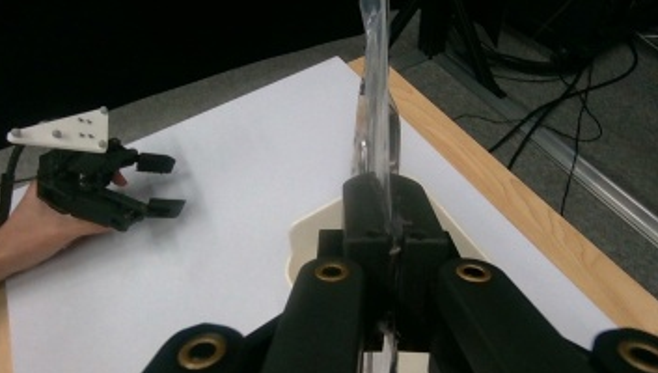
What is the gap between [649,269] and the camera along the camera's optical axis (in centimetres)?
103.4

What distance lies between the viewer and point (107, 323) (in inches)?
15.95

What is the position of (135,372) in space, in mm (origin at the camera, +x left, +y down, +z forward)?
(179, 171, 374)

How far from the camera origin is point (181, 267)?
436 mm

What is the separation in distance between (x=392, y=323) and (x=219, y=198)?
43.0 centimetres

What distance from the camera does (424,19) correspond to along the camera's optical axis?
5.166ft

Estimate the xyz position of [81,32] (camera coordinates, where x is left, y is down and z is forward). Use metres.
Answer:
(0.702, -0.436, 1.160)

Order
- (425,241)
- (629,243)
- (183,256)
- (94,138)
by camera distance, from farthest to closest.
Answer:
(629,243), (183,256), (94,138), (425,241)

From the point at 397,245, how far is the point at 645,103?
1.729 m

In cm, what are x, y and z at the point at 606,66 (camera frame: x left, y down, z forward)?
(-106.1, -46.0, 151.4)

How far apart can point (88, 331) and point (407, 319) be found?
425 mm

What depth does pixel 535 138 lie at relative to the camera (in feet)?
4.354

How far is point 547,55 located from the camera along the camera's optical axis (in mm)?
1564

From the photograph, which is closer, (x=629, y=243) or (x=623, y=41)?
(x=629, y=243)

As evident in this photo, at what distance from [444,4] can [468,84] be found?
0.310 m

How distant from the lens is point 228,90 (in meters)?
1.489

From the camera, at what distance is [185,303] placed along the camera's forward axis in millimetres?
411

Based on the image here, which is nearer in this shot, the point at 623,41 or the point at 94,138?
the point at 94,138

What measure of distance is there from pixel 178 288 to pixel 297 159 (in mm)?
204

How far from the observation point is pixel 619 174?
1.213 m

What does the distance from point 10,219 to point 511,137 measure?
1336 millimetres

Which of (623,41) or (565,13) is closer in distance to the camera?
(565,13)

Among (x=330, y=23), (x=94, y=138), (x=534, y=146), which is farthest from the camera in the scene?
(x=330, y=23)
